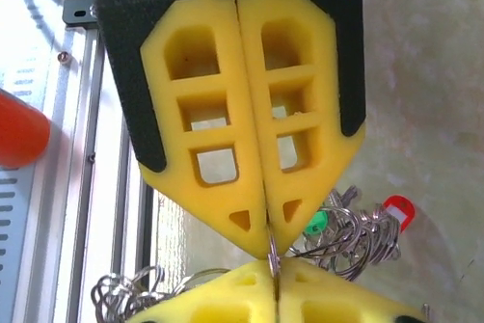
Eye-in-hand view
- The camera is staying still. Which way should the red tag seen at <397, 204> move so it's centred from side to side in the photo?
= left
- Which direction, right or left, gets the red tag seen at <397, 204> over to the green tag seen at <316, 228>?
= left
